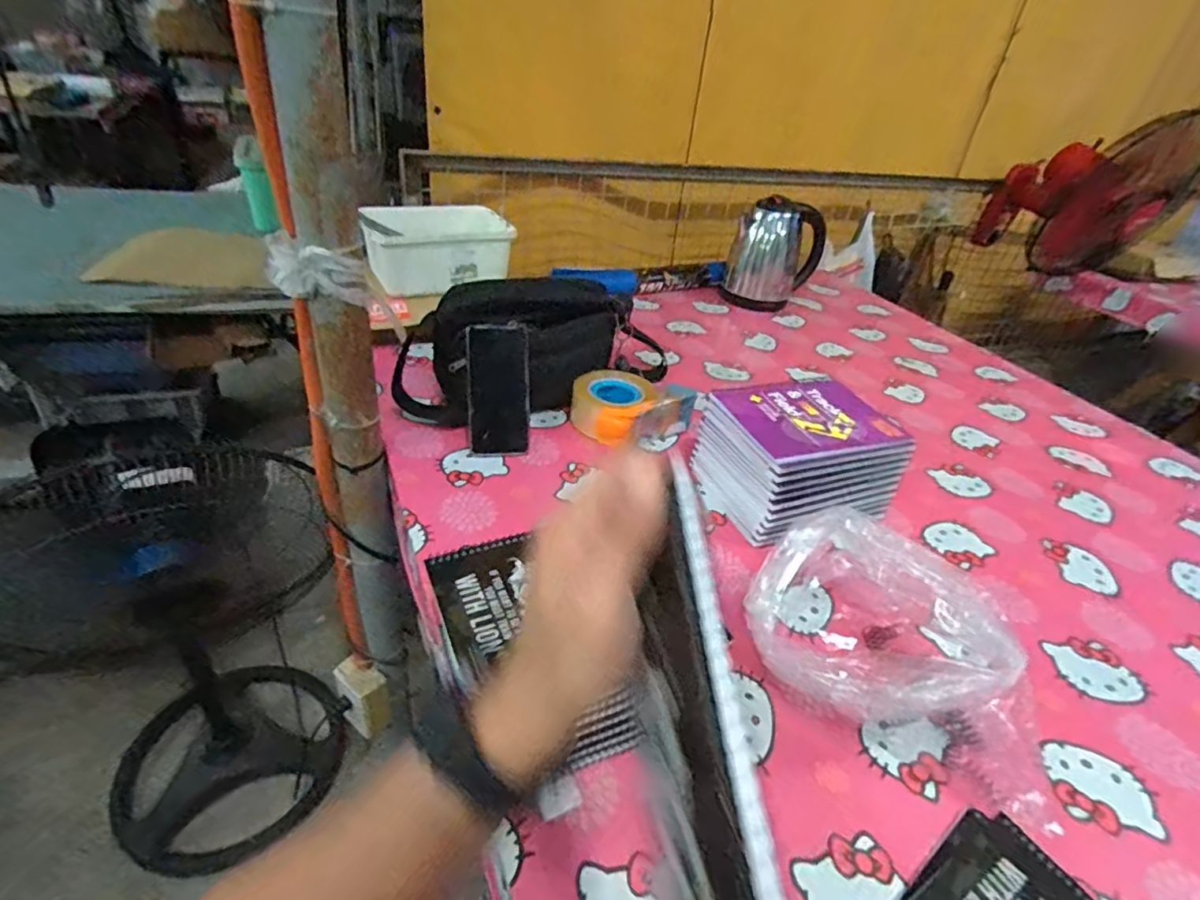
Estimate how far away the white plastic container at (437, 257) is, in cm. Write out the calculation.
Opposite edges: (363, 237), (517, 235)
Real size across the view ≈ 26.2 cm
Apparent size = √((517 − 363)² + (237 − 235)²) = 154 px
Focal length ≈ 590 px
Depth = focal length × real size / apparent size = 590 × 26.2 / 154 = 100.4 cm
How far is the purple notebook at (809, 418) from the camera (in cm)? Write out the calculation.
Opposite edges: (708, 396), (912, 451)
Real size across the view ≈ 25.3 cm
Apparent size = √((912 − 708)² + (451 − 396)²) = 211 px
Depth = focal length × real size / apparent size = 590 × 25.3 / 211 = 70.7 cm
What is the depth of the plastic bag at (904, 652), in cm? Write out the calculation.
Opposite edges: (744, 599), (1048, 780)
Real size across the view ≈ 31.1 cm
Apparent size = √((1048 − 744)² + (780 − 599)²) = 354 px
Depth = focal length × real size / apparent size = 590 × 31.1 / 354 = 51.8 cm
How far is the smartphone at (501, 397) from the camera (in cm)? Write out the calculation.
Opposite edges: (496, 324), (500, 455)
Real size across the view ≈ 16.9 cm
Apparent size = √((500 − 496)² + (455 − 324)²) = 131 px
Depth = focal length × real size / apparent size = 590 × 16.9 / 131 = 76.1 cm
